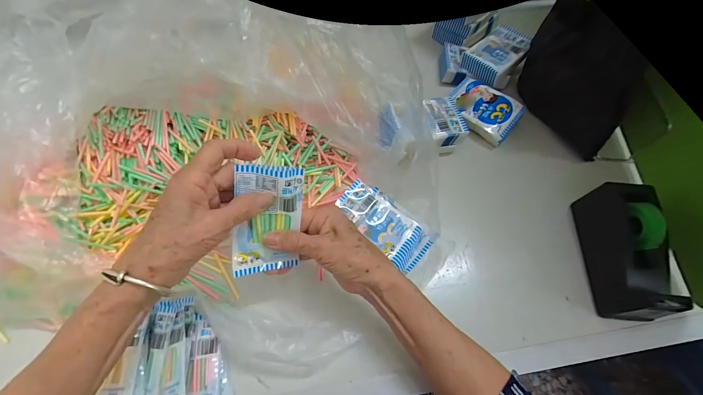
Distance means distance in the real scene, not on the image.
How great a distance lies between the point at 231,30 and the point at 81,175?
0.264 metres

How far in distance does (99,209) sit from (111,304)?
0.772 feet

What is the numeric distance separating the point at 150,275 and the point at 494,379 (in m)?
0.292

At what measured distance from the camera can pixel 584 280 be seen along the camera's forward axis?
0.399 meters

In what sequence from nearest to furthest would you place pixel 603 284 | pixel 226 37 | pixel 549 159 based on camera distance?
pixel 226 37 < pixel 603 284 < pixel 549 159

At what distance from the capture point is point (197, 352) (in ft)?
1.082

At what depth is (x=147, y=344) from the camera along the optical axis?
32.7 centimetres

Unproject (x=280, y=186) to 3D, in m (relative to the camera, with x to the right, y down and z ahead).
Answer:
(-0.063, -0.010, 0.282)

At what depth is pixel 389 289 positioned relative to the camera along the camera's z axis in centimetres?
29.0

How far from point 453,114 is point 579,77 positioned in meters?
0.155

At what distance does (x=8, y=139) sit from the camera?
0.338m

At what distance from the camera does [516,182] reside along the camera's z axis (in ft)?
1.574

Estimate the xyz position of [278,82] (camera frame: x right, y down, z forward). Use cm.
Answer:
(-8.8, -13.9, 38.2)

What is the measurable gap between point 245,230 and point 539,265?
36.3cm

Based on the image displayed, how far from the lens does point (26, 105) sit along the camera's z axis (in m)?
0.351

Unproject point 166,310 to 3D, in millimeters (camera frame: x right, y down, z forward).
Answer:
(-197, 121, 337)

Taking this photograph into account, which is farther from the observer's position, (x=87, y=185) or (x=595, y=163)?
(x=595, y=163)

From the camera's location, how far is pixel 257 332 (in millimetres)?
340

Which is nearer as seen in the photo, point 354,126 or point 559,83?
point 354,126

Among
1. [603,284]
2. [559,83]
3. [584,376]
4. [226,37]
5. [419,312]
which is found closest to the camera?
[419,312]

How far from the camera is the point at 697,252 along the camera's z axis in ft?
1.207

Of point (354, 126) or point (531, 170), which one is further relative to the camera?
point (531, 170)

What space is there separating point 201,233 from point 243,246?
0.063 m
